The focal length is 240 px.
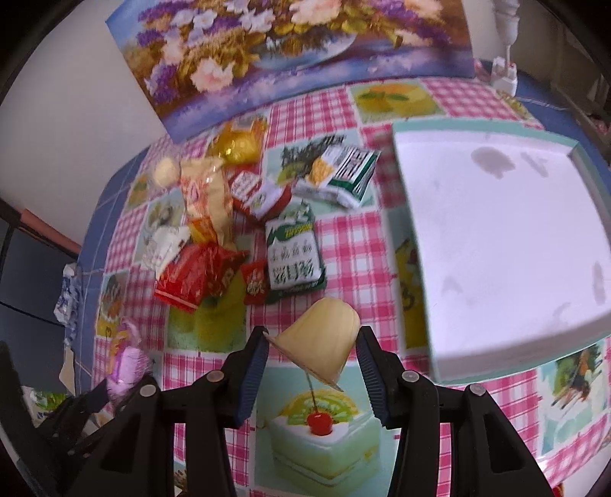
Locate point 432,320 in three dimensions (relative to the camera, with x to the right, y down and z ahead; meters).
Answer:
(0.091, 0.038, 0.152)

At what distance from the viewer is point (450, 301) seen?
152 millimetres

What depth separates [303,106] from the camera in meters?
0.29

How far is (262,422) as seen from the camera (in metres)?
0.16

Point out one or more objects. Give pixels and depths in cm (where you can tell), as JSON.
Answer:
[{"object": "floral painting", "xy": [290, 50]}, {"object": "white plug", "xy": [504, 73]}, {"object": "pale yellow jelly cup", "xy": [325, 337], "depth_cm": 10.6}]

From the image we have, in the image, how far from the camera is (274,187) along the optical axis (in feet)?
0.70

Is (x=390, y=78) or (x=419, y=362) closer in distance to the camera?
(x=419, y=362)

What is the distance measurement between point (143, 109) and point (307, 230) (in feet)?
1.96

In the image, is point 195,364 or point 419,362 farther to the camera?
point 195,364

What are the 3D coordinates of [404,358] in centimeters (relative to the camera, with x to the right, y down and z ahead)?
(6.9, 6.5, 15.2)

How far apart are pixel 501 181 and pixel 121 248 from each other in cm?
57.2

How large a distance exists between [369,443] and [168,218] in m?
0.37

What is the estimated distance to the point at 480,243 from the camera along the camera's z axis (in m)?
0.16

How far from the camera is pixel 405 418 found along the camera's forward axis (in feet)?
0.20

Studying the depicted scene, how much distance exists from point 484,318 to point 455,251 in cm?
5.8

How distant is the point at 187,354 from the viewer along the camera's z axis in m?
0.21

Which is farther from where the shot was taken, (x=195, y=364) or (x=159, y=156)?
(x=159, y=156)

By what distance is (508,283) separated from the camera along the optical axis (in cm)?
13.8
